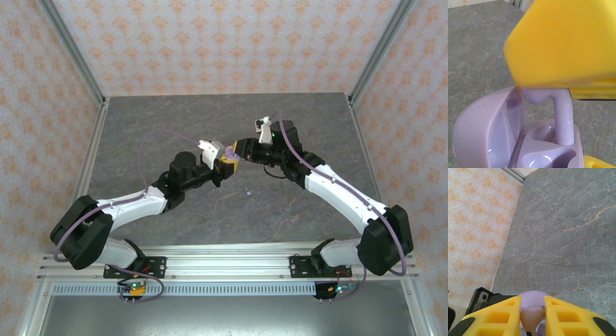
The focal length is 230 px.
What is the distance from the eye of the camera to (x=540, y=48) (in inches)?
2.52

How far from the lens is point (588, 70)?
0.184 feet

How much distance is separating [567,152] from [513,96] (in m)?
0.028

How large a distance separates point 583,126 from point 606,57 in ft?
1.200

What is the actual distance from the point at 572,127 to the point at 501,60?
17.05 inches

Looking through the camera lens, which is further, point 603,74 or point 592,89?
point 592,89

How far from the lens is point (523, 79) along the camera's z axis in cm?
6.9

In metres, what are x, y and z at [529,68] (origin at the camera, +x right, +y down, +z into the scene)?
(-0.001, -0.004, 0.067)

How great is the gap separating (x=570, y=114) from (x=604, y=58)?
2.8cm

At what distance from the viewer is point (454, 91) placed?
1.285ft

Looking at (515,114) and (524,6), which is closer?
(515,114)

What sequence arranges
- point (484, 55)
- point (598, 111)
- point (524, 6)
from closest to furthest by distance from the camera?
1. point (598, 111)
2. point (484, 55)
3. point (524, 6)

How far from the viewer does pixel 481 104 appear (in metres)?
0.070

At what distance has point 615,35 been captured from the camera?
0.051 meters

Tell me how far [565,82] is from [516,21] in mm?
628

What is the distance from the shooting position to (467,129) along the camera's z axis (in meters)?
0.062

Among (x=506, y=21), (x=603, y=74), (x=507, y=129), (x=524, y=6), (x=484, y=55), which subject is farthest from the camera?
(x=524, y=6)

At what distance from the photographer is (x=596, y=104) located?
45.7cm

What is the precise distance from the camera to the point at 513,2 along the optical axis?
0.792m

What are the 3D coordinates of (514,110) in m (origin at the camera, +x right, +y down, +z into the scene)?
(-0.006, 0.011, 0.091)

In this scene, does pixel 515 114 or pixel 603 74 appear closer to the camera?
pixel 603 74

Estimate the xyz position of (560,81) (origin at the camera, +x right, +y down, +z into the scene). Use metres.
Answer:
(0.008, -0.001, 0.063)

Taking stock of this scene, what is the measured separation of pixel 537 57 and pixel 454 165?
0.892 ft
